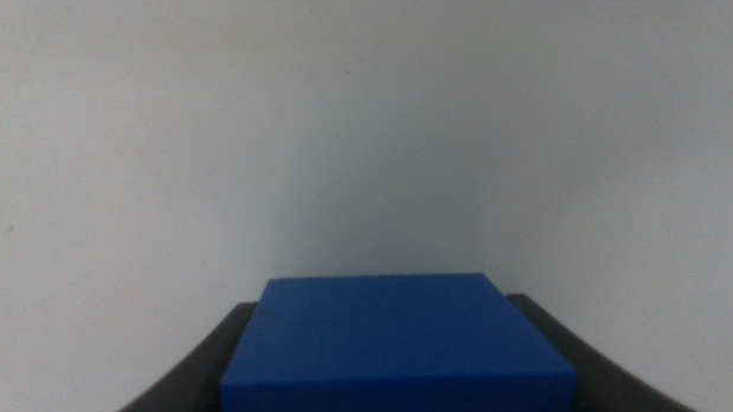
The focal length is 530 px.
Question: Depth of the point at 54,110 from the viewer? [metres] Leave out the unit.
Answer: 0.140

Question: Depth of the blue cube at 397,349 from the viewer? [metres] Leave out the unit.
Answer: 0.099

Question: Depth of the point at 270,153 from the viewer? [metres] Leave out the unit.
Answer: 0.146

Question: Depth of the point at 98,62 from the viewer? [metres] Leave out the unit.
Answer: 0.140

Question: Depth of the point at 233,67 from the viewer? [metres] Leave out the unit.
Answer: 0.143

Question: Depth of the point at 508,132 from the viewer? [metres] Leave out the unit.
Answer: 0.150

